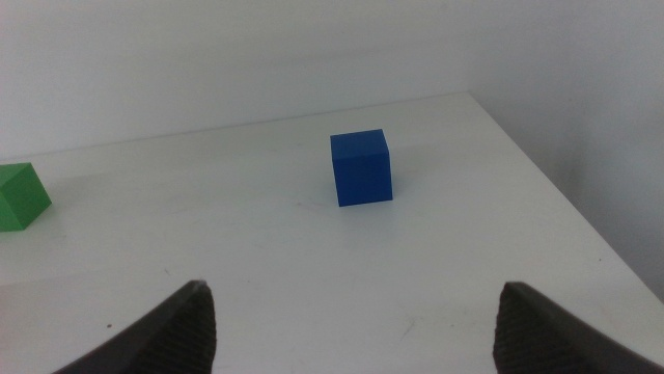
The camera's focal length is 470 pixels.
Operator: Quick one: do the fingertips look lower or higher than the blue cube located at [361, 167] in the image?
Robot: In the image, the fingertips appear lower than the blue cube located at [361, 167].
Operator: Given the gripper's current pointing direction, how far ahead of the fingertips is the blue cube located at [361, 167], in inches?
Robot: Something like 11.6 in.
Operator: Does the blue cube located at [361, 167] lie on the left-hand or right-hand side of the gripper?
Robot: It's right for the blue cube located at [361, 167].
